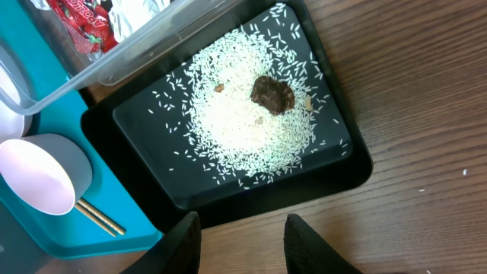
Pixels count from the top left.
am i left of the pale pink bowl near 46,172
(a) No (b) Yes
a

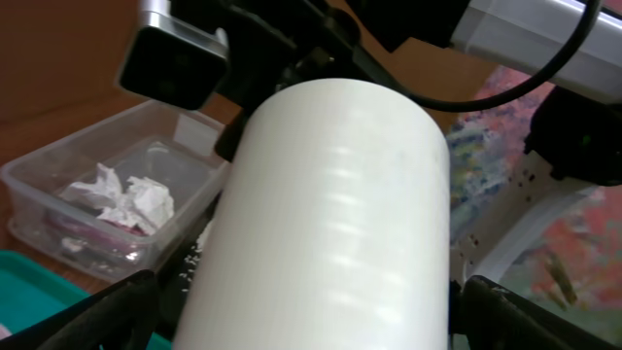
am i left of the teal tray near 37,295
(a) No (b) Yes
a

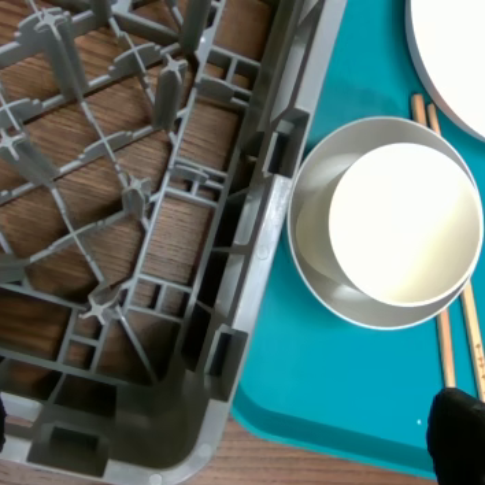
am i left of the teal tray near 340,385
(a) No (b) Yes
b

